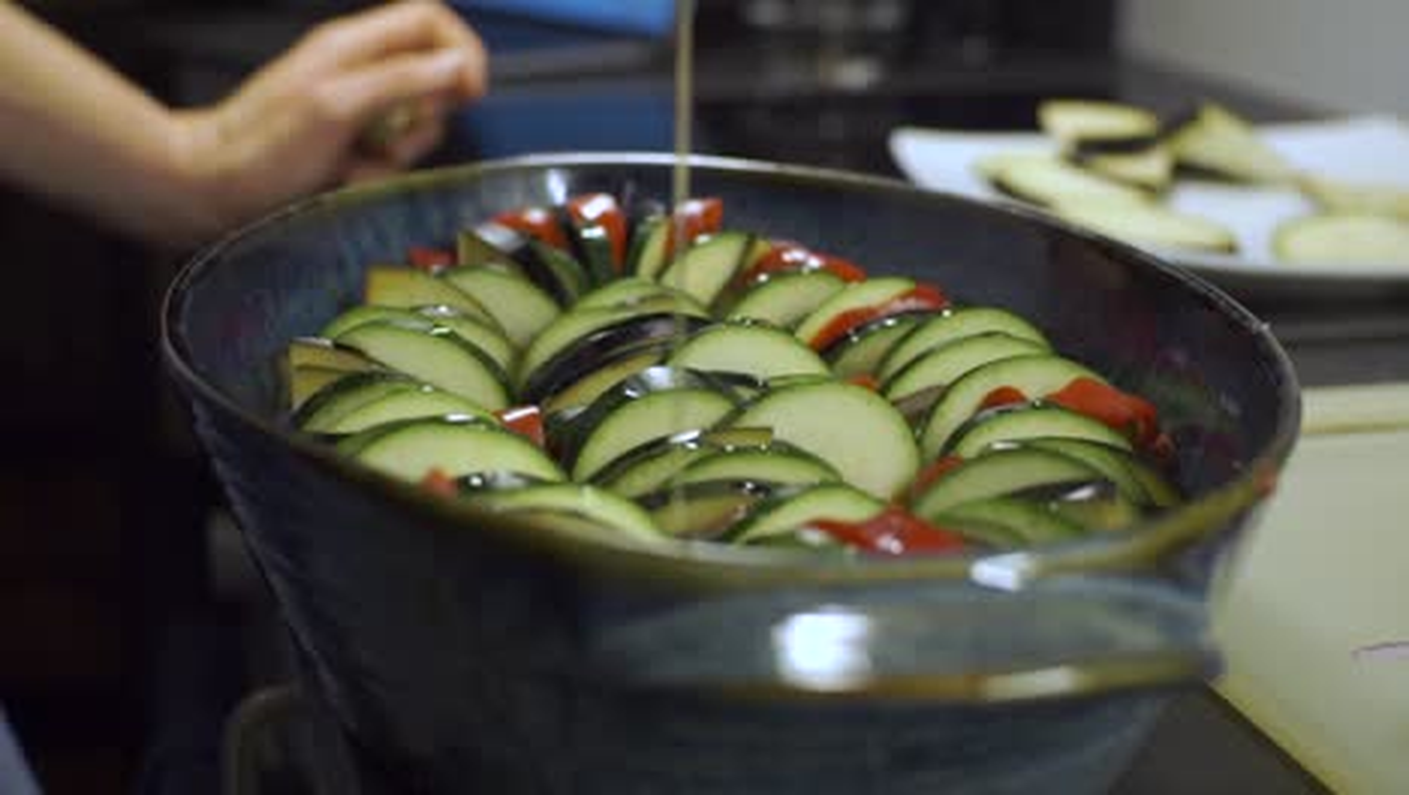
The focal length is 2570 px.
Q: What size is the sliced zucchini @ (x=447, y=450) along its longest edge?
A: 2.2 inches
Q: What's the distance to the arranged vegetable slices @ (x=721, y=392) from the camera position?
A: 26.9 inches
Q: Find the distance between the arranged vegetable slices @ (x=721, y=392) and the sliced zucchini @ (x=447, y=450).
A: 3.3 inches
